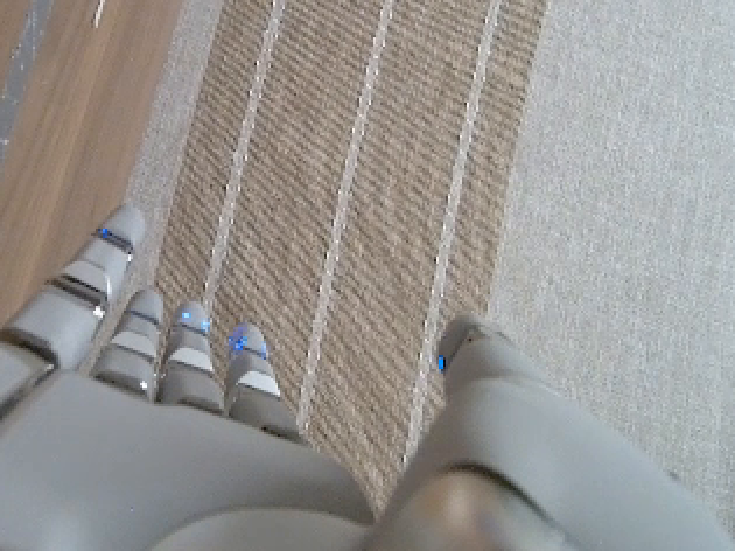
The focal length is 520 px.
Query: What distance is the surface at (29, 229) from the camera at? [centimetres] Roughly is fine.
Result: 25 centimetres from the camera.
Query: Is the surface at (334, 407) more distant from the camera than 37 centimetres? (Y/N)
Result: Y
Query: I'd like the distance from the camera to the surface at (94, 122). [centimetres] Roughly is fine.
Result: Roughly 30 centimetres from the viewpoint.
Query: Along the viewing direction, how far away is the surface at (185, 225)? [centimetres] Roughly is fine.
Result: Estimated at 44 centimetres.
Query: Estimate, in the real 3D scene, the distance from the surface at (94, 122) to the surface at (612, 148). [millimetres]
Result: Roughly 500 millimetres in a straight line.
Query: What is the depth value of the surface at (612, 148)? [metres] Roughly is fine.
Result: It's about 0.59 metres away.
